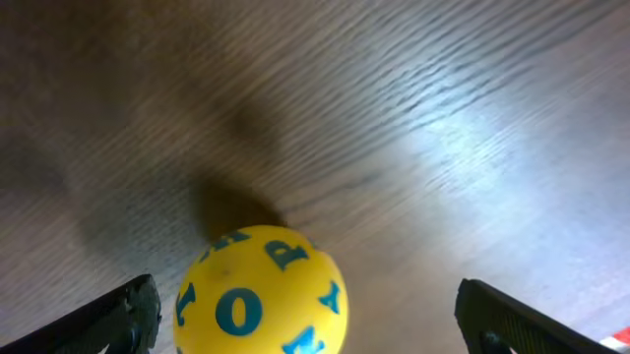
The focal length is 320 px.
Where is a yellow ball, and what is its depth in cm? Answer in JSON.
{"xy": [261, 304], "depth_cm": 9.6}
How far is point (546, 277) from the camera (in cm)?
23.7
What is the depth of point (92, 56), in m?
0.09
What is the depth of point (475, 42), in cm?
12.1
